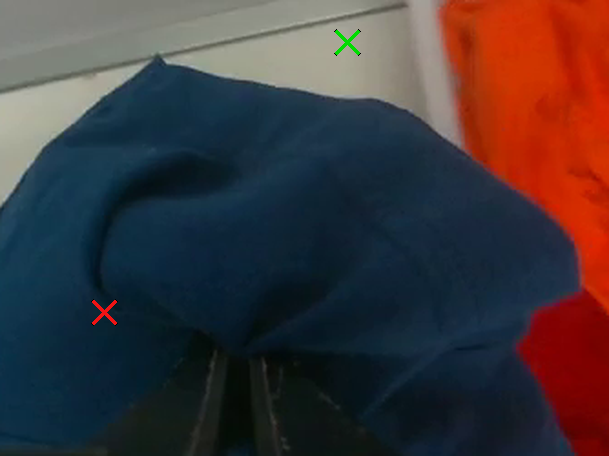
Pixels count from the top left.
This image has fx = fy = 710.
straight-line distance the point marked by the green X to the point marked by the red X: 38 cm
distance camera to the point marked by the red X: 13 cm
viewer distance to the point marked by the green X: 48 cm
